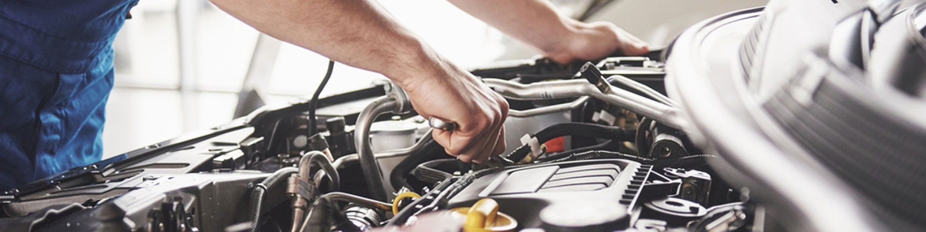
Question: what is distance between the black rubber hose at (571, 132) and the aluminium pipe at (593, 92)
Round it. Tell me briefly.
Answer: Around 0.1 meters, point to point.

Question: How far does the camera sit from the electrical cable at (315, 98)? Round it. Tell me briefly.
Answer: Somewhere near 1.3 meters.

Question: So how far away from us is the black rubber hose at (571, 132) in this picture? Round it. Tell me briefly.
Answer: The camera is 1.2 meters from the black rubber hose at (571, 132).

